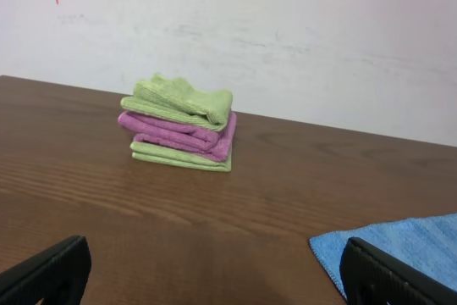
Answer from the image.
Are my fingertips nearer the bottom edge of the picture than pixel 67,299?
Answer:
No.
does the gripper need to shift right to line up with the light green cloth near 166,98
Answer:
No.
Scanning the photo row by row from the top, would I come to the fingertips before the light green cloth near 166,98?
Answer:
No.
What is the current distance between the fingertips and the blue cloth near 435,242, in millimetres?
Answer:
Around 387mm.
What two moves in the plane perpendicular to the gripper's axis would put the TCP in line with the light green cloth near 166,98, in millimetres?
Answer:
Left: 66mm; down: 30mm.
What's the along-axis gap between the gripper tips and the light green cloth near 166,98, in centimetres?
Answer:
Around 31.2cm.
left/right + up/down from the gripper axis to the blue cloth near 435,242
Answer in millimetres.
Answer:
Right: 283mm; down: 182mm.
